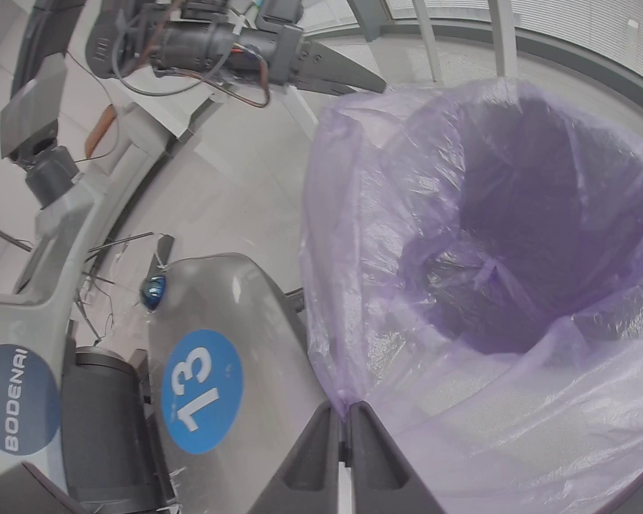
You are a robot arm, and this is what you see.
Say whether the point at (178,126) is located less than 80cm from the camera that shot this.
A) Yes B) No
B) No
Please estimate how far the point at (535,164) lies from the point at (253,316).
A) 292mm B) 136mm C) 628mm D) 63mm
A) 292mm
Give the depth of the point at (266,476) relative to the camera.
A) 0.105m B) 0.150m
A) 0.105m
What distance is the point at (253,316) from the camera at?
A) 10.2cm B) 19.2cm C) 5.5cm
B) 19.2cm
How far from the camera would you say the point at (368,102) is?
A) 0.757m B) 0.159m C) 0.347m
B) 0.159m
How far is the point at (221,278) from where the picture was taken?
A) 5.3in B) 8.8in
B) 8.8in
